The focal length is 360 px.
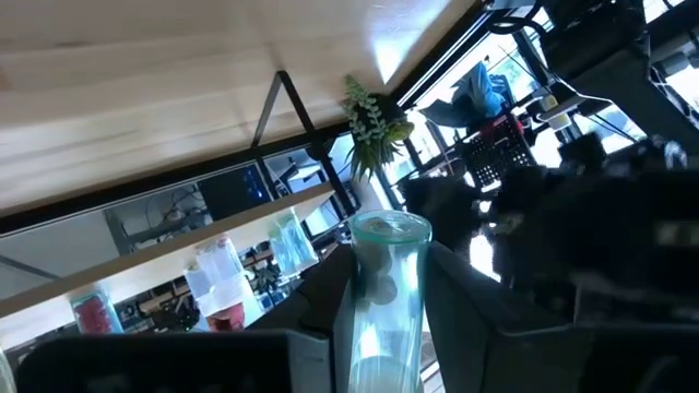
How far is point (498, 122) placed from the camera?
2.195 m

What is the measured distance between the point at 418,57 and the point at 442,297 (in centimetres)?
50.5

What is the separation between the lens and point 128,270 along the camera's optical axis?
28.2cm

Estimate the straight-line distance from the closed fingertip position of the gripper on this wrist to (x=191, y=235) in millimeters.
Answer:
251

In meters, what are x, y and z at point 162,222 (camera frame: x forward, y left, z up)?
(2.905, 1.611, -0.210)

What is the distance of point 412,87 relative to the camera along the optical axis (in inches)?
23.09

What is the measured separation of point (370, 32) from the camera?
398 mm

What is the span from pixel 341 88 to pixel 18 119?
35.3 cm

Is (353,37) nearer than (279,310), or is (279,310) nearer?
(279,310)

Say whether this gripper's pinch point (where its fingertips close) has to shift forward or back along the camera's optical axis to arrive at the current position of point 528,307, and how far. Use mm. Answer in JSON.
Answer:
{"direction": "back", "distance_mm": 43}

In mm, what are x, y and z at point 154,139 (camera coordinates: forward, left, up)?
(403, 233, 66)

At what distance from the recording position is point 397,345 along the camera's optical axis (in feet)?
0.365

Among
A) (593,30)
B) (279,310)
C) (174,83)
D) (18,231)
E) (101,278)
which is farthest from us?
(18,231)

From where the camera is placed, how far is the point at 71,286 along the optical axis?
26.1 cm

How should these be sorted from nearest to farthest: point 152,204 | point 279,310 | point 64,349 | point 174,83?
point 64,349 → point 279,310 → point 174,83 → point 152,204

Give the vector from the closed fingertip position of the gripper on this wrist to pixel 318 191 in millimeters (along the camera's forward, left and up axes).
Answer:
(260, 51, 24)

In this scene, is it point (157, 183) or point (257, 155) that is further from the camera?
point (257, 155)

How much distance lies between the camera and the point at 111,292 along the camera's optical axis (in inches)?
13.78

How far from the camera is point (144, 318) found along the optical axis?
2.804m

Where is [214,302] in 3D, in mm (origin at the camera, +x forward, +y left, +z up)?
(329, 133, -99)

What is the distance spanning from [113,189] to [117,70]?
0.838 ft

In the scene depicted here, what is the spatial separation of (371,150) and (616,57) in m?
0.340

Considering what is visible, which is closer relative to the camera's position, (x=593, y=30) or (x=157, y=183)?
(x=593, y=30)

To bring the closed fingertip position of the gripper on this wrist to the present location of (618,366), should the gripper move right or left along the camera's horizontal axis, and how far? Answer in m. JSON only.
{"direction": "right", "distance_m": 0.016}

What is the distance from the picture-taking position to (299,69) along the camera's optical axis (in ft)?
1.332

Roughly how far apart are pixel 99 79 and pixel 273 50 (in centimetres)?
15.0

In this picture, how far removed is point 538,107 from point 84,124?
2.205 m
